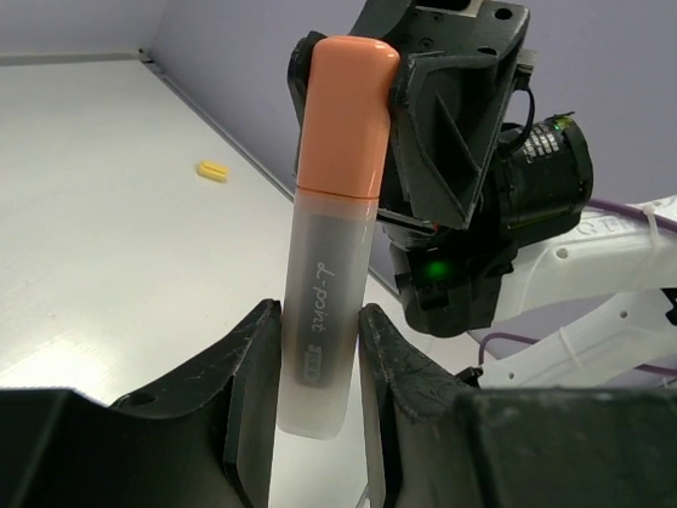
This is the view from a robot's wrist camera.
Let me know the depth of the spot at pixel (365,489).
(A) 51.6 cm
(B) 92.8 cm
A
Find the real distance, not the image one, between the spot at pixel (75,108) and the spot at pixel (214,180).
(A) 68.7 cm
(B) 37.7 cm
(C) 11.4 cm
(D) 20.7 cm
D
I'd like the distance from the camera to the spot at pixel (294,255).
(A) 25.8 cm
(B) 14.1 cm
B
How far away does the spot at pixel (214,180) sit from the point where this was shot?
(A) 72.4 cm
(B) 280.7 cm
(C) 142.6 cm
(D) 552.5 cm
A
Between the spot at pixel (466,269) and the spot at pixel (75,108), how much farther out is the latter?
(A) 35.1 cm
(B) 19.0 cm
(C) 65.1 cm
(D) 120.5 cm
A
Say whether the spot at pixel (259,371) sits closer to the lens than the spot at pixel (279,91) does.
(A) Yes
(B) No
A
